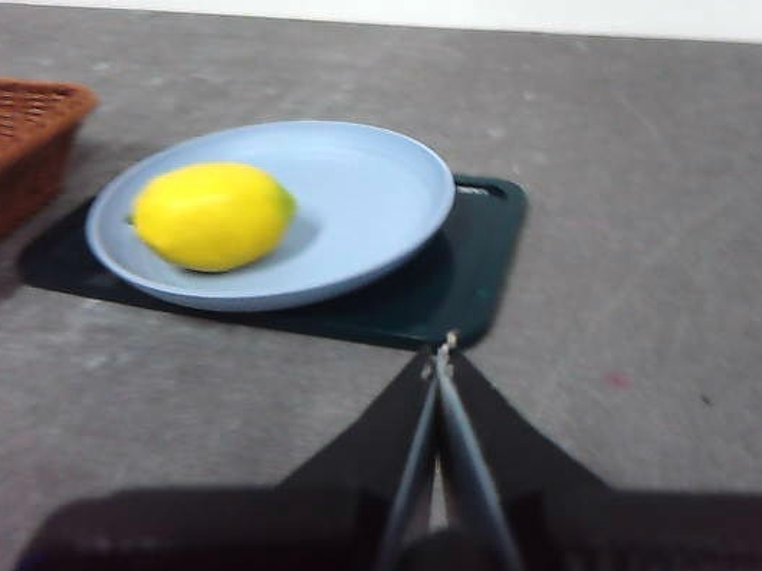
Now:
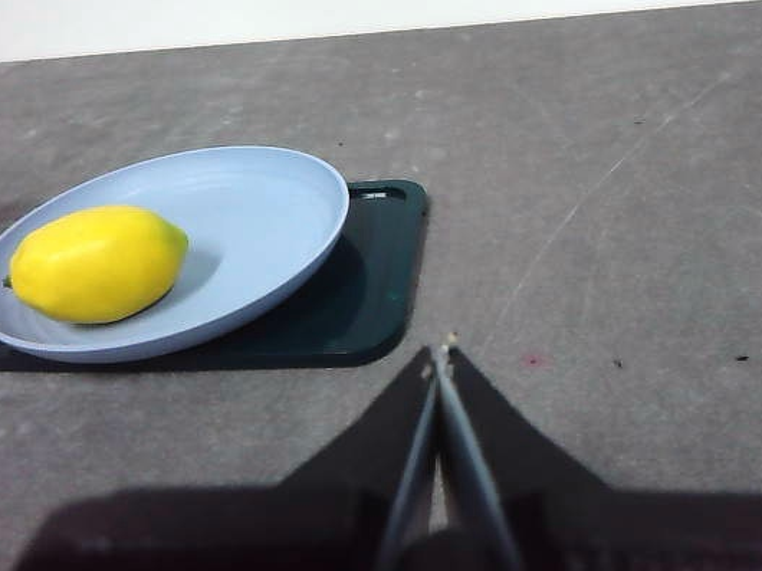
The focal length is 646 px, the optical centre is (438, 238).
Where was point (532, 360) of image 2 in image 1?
[616, 381]
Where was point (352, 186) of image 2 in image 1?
[456, 178]
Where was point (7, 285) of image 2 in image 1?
[131, 222]
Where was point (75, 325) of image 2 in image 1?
[182, 269]
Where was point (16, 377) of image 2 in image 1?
[123, 308]
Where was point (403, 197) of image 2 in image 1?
[503, 197]
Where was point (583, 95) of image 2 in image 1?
[697, 121]
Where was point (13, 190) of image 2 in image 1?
[136, 133]
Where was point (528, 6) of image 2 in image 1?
[649, 22]
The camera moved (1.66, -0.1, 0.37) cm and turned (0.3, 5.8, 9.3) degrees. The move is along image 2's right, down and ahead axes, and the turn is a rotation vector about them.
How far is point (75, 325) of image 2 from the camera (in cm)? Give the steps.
Same point in image 1: (182, 269)
Lens distortion: small
With the camera's turn undone = (182, 269) rotated by (-0.3, -5.8, -9.3) degrees = (112, 322)
Disparity in x = 112 - 75 = 37 px
Pixels from centre = 112 - 438 = -326 px
Depth = (focal length * move right - pixels from centre * move ahead) / disparity = (646 * 1.66 - (-326) * 0.37) / 37 = (1072.36 - (-120.62)) / 37 = 1192.98 / 37 = 32.2 cm
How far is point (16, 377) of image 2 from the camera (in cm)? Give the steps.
Same point in image 1: (123, 308)
Lens distortion: small
With the camera's turn undone = (123, 308) rotated by (-0.3, -5.8, -9.3) degrees = (55, 374)
Disparity in x = 55 - 16 = 39 px
Pixels from centre = 55 - 438 = -383 px
Depth = (focal length * move right - pixels from centre * move ahead) / disparity = (646 * 1.66 - (-383) * 0.37) / 39 = (1072.36 - (-141.71)) / 39 = 1214.07 / 39 = 31.1 cm
